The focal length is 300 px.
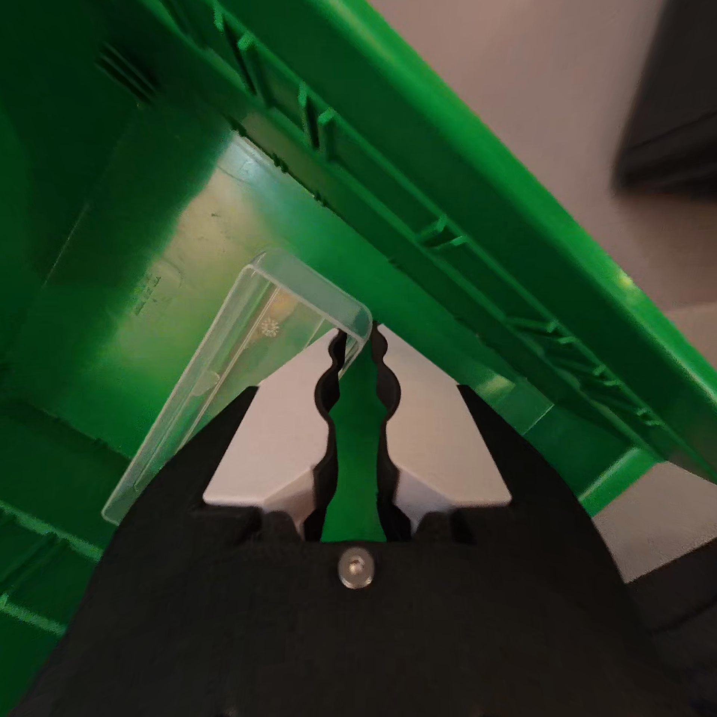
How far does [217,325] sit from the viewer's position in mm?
137

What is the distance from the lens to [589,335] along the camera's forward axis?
0.085 meters

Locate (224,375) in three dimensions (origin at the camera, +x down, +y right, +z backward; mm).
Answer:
(9, -73, -164)

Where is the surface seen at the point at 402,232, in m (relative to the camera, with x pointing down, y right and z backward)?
(-0.045, 0.016, -0.108)

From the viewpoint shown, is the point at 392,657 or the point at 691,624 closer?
the point at 392,657

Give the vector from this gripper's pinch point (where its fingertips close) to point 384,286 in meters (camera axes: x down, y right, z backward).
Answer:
(-0.023, 0.014, -0.009)

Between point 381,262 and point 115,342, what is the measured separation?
0.148m

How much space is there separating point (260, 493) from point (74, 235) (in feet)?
0.545

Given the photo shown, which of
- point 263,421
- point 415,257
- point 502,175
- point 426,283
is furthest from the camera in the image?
point 426,283

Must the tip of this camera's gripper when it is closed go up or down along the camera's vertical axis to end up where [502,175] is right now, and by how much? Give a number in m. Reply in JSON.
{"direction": "up", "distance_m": 0.019}

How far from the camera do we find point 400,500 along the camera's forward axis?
7.1cm

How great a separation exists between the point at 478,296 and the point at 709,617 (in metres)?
0.356

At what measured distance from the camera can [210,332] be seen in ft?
0.439

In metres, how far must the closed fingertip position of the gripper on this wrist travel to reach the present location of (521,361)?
0.084

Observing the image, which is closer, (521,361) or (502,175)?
(502,175)

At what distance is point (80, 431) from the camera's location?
172 millimetres

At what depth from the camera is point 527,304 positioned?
0.093 m

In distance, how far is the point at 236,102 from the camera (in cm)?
10.7

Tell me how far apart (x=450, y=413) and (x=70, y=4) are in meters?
0.171

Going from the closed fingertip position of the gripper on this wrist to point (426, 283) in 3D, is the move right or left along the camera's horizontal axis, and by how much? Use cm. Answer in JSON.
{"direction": "right", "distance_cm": 3.3}

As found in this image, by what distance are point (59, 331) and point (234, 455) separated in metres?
0.156

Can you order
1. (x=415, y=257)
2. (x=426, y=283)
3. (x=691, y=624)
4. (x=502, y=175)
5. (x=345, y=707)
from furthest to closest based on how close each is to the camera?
(x=691, y=624) → (x=426, y=283) → (x=415, y=257) → (x=502, y=175) → (x=345, y=707)

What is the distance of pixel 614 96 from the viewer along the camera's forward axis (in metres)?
0.142

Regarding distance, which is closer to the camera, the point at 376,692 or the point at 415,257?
the point at 376,692

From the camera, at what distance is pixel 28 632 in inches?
4.44

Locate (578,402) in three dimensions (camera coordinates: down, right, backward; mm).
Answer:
(21, 106, -146)

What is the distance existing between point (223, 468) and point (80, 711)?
3.7 centimetres
